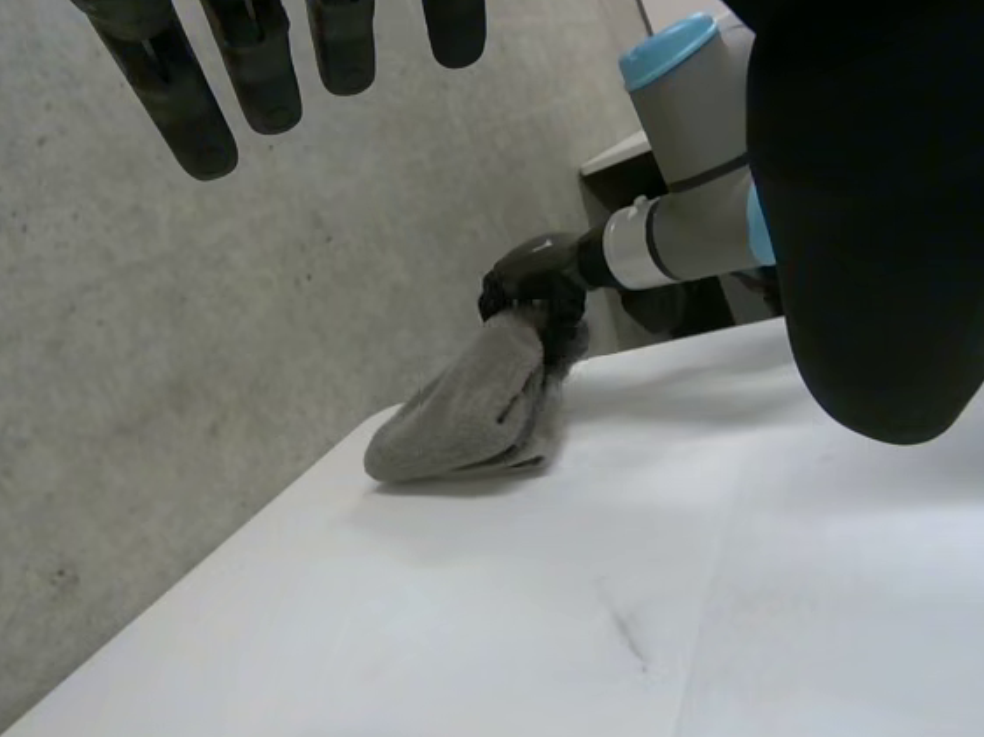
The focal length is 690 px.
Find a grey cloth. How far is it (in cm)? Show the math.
Position in the image: (485, 419)
Endpoints: (432, 477), (584, 322)
Span in pixels = √((584 − 432)² + (477 − 322)²) = 217 px
Real span ≈ 19.1 cm
Depth = focal length × real span ÷ span in pixels = 690 × 19.1 ÷ 217 = 60.7 cm
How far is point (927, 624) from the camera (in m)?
0.289
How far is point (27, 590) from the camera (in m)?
0.580
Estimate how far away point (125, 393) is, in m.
0.685
